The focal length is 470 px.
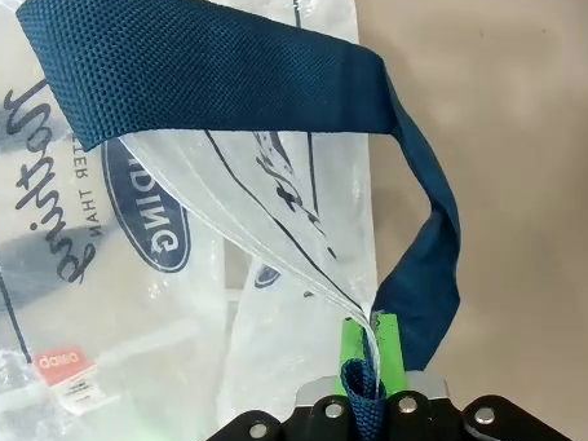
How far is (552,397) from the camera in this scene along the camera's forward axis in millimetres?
269

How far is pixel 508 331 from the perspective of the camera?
27.8 centimetres

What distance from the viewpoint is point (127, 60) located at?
0.293 ft

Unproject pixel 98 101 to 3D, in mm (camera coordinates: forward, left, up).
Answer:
(89, 40, 25)

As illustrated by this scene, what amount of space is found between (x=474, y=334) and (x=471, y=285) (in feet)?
0.11

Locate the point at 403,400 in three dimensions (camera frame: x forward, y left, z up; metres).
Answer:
(0.096, -0.024, -0.039)

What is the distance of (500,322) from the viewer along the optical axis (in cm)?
28.0

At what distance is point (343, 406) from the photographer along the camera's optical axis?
99mm

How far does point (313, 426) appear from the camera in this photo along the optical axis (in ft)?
0.30

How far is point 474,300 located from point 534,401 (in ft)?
0.28

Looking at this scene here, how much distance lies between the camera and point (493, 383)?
0.29 meters

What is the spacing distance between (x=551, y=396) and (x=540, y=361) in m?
0.03

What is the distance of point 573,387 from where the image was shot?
10.30 inches

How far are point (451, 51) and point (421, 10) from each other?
1.23 inches

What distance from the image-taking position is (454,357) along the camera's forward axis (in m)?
0.29

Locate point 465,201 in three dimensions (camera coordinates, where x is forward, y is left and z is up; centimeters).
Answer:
(27.8, -10.6, 1.3)
